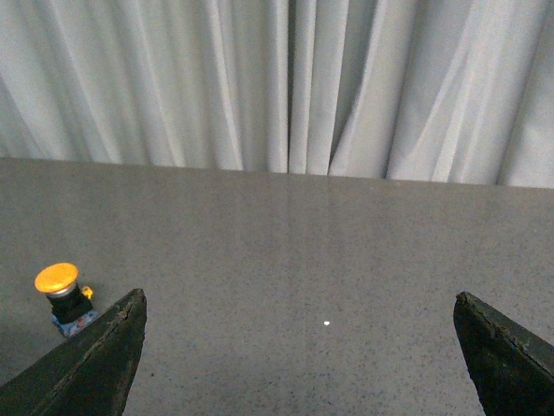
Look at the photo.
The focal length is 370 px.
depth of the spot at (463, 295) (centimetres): 9.7
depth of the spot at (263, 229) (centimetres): 53.2
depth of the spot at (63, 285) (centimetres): 33.6
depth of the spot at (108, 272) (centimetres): 45.6
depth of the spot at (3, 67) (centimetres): 66.9
